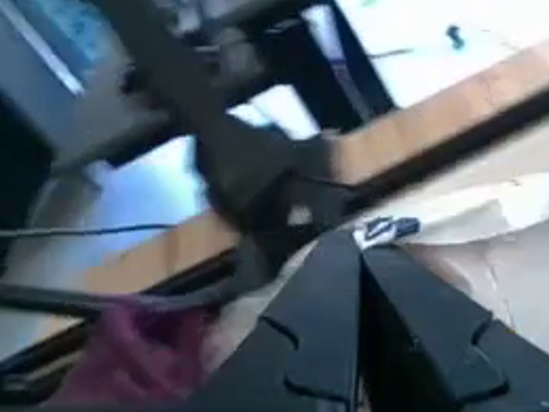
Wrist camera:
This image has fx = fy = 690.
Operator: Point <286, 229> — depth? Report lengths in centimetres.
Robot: 68.3 centimetres
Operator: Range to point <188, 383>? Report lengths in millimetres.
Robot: 618 millimetres
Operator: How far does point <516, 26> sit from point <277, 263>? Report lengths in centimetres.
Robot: 192.4 centimetres
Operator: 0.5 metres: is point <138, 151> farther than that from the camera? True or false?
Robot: True
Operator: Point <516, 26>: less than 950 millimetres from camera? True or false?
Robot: False
